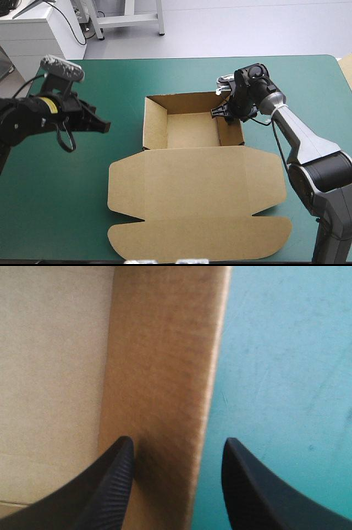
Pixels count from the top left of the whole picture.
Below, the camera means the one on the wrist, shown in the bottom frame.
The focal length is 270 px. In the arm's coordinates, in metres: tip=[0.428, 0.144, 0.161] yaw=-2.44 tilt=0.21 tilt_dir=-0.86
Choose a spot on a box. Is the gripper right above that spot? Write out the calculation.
Box: pixel (165, 349)
Going straight down, the gripper lands at: (178, 456)
Gap right in the picture ≈ -0.007 m
Gap up in the picture ≈ 0.048 m
Picture right, in the arm's axes = (cos(yaw), sin(yaw)) = (cos(-2.44), sin(-2.44)) = (-0.764, -0.645)
Picture up, in the arm's axes = (-sin(yaw), cos(yaw)) = (0.645, -0.764)
Move = gap right × picture right + gap up × picture up = -0.007 × (-0.764, -0.645) + 0.048 × (0.645, -0.764) = (0.036, -0.032) m
Goal = tip + move = (0.428, 0.144) + (0.036, -0.032) = (0.464, 0.112) m
Distance to move = √(0.036² + (-0.032)²) = 0.048 m
Lined up (within 0.02 m)? 0.048 ≥ 0.02, so no
